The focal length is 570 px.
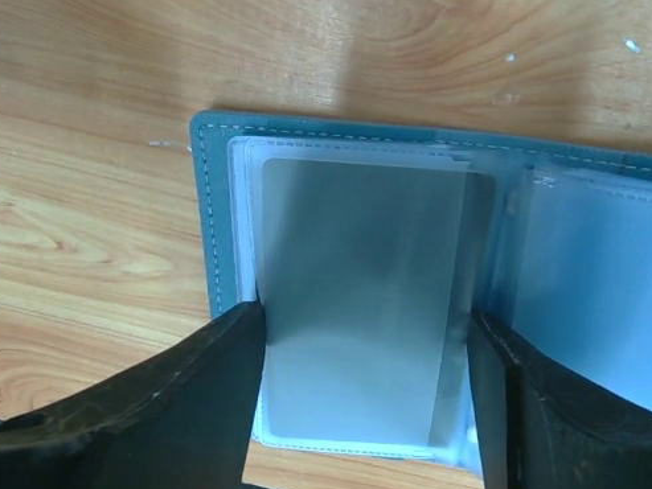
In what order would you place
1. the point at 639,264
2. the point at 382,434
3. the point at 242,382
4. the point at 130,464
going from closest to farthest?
1. the point at 130,464
2. the point at 639,264
3. the point at 242,382
4. the point at 382,434

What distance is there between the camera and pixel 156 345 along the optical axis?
7.22 inches

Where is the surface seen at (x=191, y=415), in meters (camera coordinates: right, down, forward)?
(-0.022, 0.028, 0.096)

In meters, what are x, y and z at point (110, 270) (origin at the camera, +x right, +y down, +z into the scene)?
(-0.063, 0.008, 0.175)

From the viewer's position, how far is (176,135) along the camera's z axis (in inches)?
5.91

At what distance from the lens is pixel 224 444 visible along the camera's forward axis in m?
0.113

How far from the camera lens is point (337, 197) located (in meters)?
0.133

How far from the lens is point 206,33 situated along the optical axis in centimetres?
13.6

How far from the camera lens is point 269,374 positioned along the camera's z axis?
6.29 inches

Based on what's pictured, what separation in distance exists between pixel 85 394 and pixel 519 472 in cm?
6.8

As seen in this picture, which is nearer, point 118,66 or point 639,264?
point 639,264

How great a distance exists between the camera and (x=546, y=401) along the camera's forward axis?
7.9 cm

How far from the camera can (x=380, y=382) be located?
153mm

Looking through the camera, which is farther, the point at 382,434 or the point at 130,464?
the point at 382,434

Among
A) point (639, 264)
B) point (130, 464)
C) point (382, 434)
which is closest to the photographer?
point (130, 464)

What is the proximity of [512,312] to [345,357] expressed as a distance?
0.047 metres

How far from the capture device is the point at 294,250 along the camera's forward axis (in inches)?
5.56

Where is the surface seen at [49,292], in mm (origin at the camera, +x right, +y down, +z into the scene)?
(-85, 15, 185)

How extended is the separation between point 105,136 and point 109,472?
107mm

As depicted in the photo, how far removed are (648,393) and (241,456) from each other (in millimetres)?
90

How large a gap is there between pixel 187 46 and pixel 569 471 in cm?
12.2

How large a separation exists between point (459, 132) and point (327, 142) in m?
0.030

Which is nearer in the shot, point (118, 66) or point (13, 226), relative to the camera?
point (118, 66)
